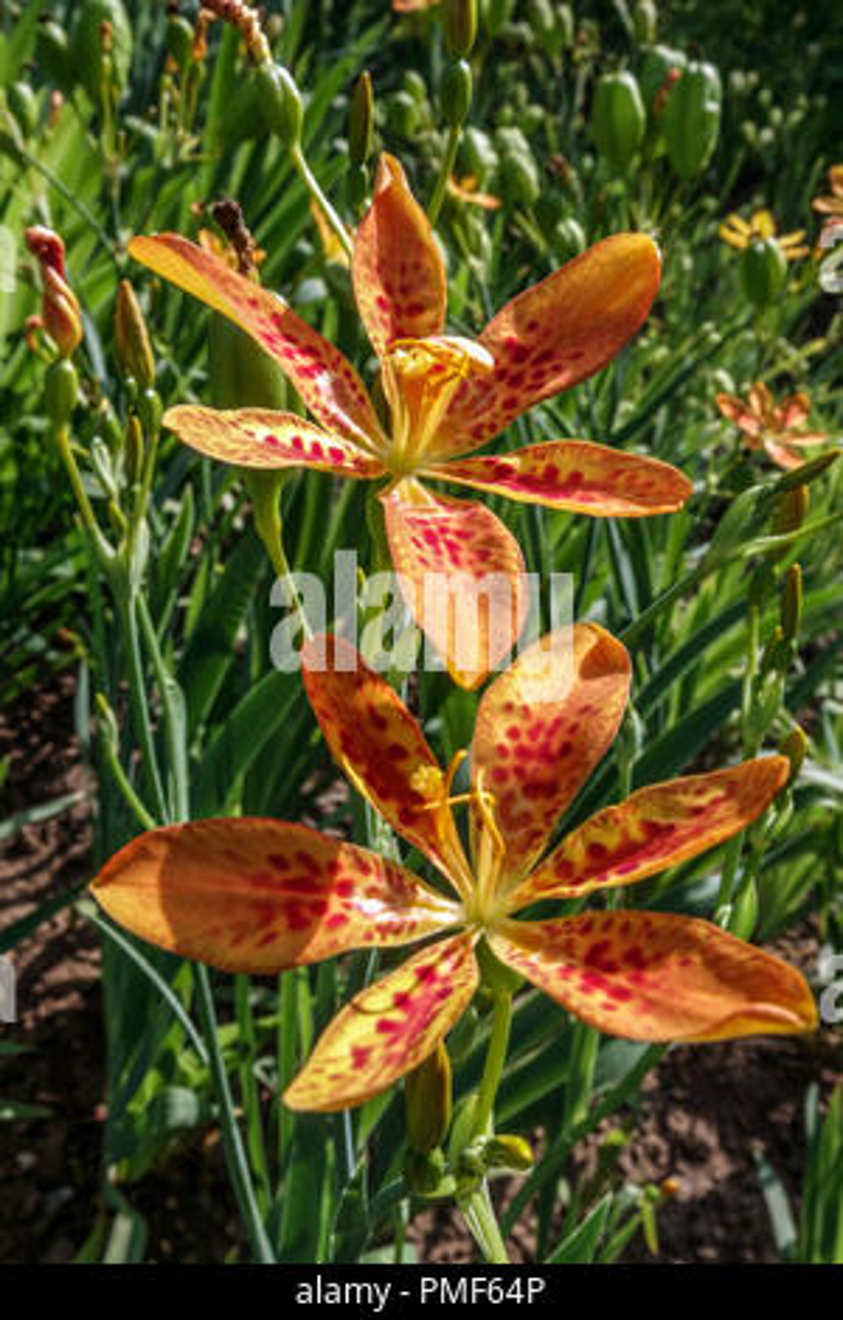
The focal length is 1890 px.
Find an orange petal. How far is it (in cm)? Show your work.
Pixel: (262, 894)
Endpoints: (94, 883), (456, 908)
Apparent size = √((456 − 94)² + (908 − 883)²) = 363 px
Physical size ≈ 2.6 cm
Depth = focal length × physical size / apparent size = 1890 × 2.6 / 363 = 13.5 cm
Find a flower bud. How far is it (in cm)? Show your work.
Pixel: (57, 290)
Endpoints: (40, 226), (71, 352)
Apparent size = √((71 − 40)² + (352 − 226)²) = 130 px
Physical size ≈ 1.1 cm
Depth = focal length × physical size / apparent size = 1890 × 1.1 / 130 = 16.0 cm
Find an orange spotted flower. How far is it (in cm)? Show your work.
Pixel: (487, 883)
Endpoints: (94, 883), (762, 810)
Apparent size = √((762 − 94)² + (883 − 810)²) = 672 px
Physical size ≈ 4.9 cm
Depth = focal length × physical size / apparent size = 1890 × 4.9 / 672 = 13.8 cm
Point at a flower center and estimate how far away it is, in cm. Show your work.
Pixel: (425, 391)
Endpoints: (391, 470), (448, 335)
Apparent size = √((448 − 391)² + (470 − 335)²) = 147 px
Physical size ≈ 1.2 cm
Depth = focal length × physical size / apparent size = 1890 × 1.2 / 147 = 15.4 cm
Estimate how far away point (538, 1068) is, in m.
0.195
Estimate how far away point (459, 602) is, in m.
0.137
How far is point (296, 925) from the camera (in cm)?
13.5
